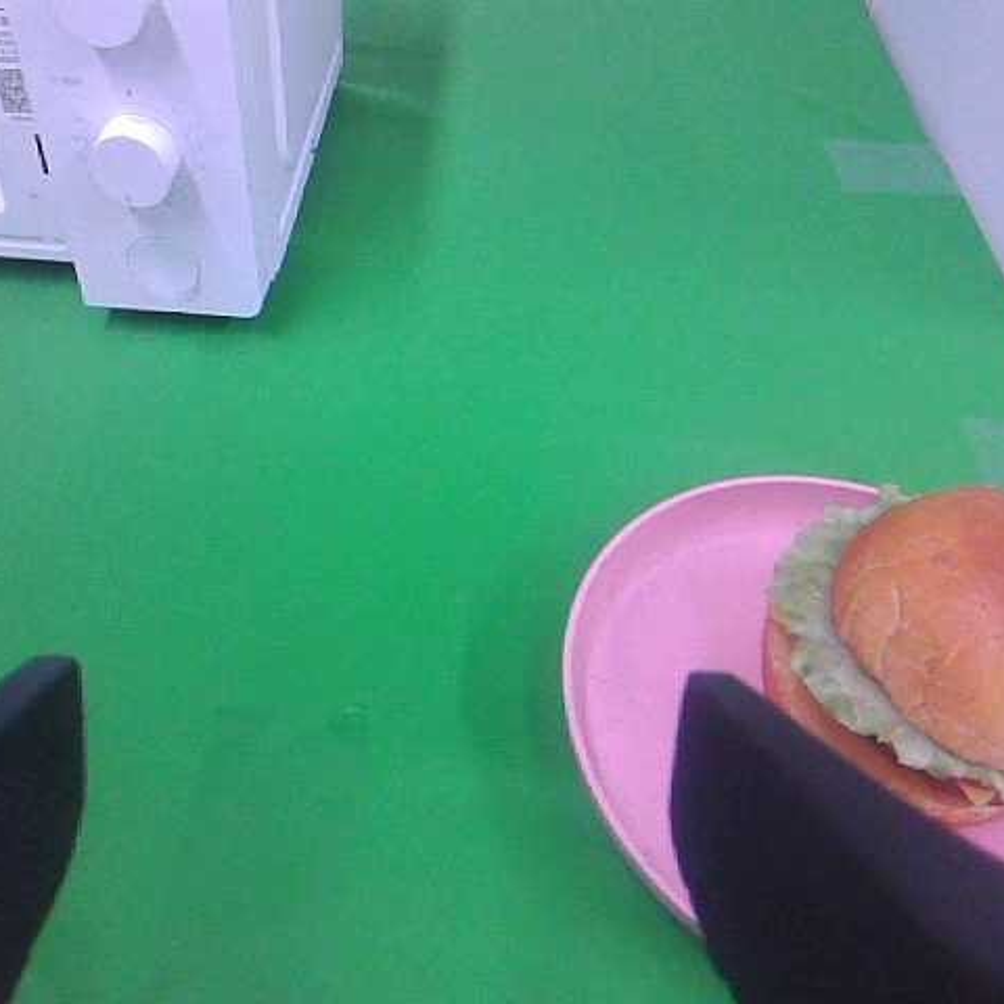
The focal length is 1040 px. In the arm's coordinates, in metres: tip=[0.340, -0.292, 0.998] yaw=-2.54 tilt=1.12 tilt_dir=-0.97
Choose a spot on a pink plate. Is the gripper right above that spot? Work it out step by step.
Pink plate: at (662, 630)
Going straight down, the gripper lands: below the image
Gap right in the image ≈ 0.116 m
Gap up in the image ≈ 0.178 m
Image right, in the arm's axes = (cos(yaw), sin(yaw)) = (cos(-2.54), sin(-2.54)) = (-0.824, -0.566)
Image up, in the arm's axes = (-sin(yaw), cos(yaw)) = (0.566, -0.824)
Move = gap right × image right + gap up × image up = 0.116 × (-0.824, -0.566) + 0.178 × (0.566, -0.824) = (0.005, -0.212) m
Target = tip + move = (0.340, -0.292) + (0.005, -0.212) = (0.345, -0.504) m
Distance to move = √(0.005² + (-0.212)²) = 0.212 m
Lined up (within 0.02 m)? 0.212 ≥ 0.02, so no
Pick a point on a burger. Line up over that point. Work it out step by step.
Burger: at (944, 639)
Going straight down, the gripper lands: below the image
Gap right in the image ≈ 0.178 m
Gap up in the image ≈ 0.124 m
Image right, in the arm's axes = (cos(yaw), sin(yaw)) = (cos(-2.54), sin(-2.54)) = (-0.824, -0.566)
Image up, in the arm's axes = (-sin(yaw), cos(yaw)) = (0.566, -0.824)
Move = gap right × image right + gap up × image up = 0.178 × (-0.824, -0.566) + 0.124 × (0.566, -0.824) = (-0.076, -0.203) m
Target = tip + move = (0.340, -0.292) + (-0.076, -0.203) = (0.264, -0.495) m
Distance to move = √((-0.076)² + (-0.203)²) = 0.217 m
Already lined up (within 0.02 m)? 0.217 ≥ 0.02, so no
